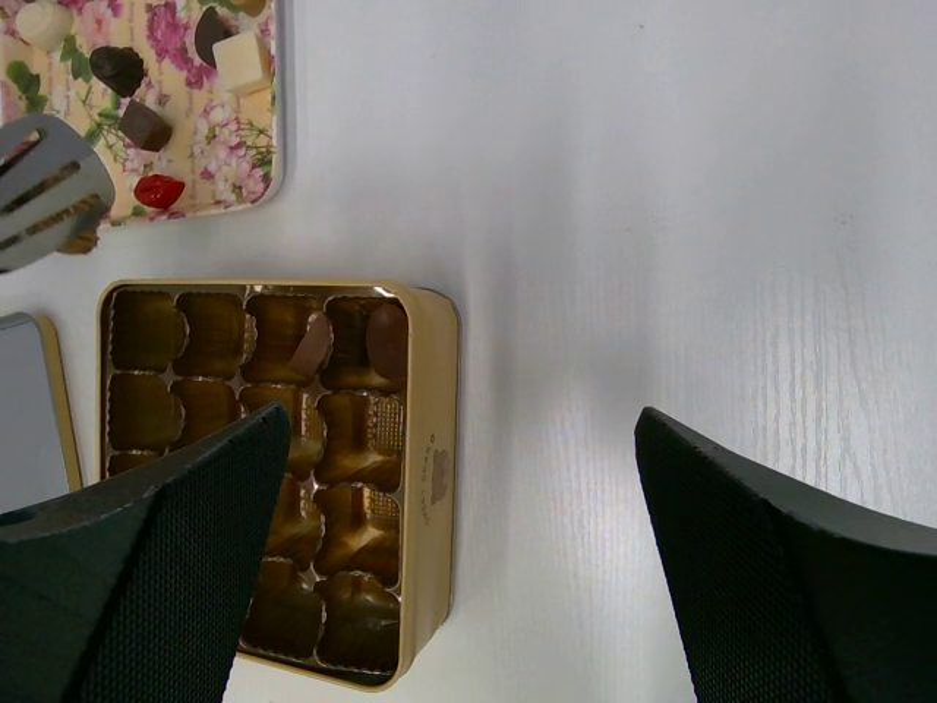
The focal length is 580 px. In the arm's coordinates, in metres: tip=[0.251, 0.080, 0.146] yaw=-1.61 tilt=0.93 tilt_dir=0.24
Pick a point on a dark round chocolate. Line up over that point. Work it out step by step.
Dark round chocolate: at (388, 328)
Spot straight below the gripper: (560, 390)
Offset right in the picture ≈ -0.075 m
Offset up in the picture ≈ 0.029 m
Picture right, in the arm's axes = (cos(yaw), sin(yaw)) = (cos(-1.61), sin(-1.61)) = (-0.039, -0.999)
Picture up, in the arm's axes = (-sin(yaw), cos(yaw)) = (0.999, -0.039)
Move = offset right · picture right + offset up · picture up = -0.075 · (-0.039, -0.999) + 0.029 · (0.999, -0.039) = (0.032, 0.074) m
Goal = tip + move = (0.251, 0.080) + (0.032, 0.074) = (0.283, 0.154) m
Length of the move = √(0.032² + 0.074²) = 0.081 m
Already lined up (within 0.02 m)? 0.081 ≥ 0.02, so no
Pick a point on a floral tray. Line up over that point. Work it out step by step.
Floral tray: at (220, 150)
Spot straight below the gripper: (560, 390)
Offset right in the picture ≈ -0.198 m
Offset up in the picture ≈ 0.134 m
Picture right, in the arm's axes = (cos(yaw), sin(yaw)) = (cos(-1.61), sin(-1.61)) = (-0.039, -0.999)
Picture up, in the arm's axes = (-sin(yaw), cos(yaw)) = (0.999, -0.039)
Move = offset right · picture right + offset up · picture up = -0.198 · (-0.039, -0.999) + 0.134 · (0.999, -0.039) = (0.142, 0.193) m
Goal = tip + move = (0.251, 0.080) + (0.142, 0.193) = (0.393, 0.273) m
Length of the move = √(0.142² + 0.193²) = 0.240 m
Already lined up (within 0.02 m)? 0.240 ≥ 0.02, so no
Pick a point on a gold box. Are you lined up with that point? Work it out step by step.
Gold box: at (353, 593)
Spot straight below the gripper: (560, 390)
Offset right in the picture ≈ -0.096 m
Offset up in the picture ≈ -0.101 m
Picture right, in the arm's axes = (cos(yaw), sin(yaw)) = (cos(-1.61), sin(-1.61)) = (-0.039, -0.999)
Picture up, in the arm's axes = (-sin(yaw), cos(yaw)) = (0.999, -0.039)
Move = offset right · picture right + offset up · picture up = -0.096 · (-0.039, -0.999) + (-0.101) · (0.999, -0.039) = (-0.097, 0.100) m
Goal = tip + move = (0.251, 0.080) + (-0.097, 0.100) = (0.154, 0.180) m
Length of the move = √((-0.097)² + 0.100²) = 0.139 m
Lined up (within 0.02 m)? 0.139 ≥ 0.02, so no
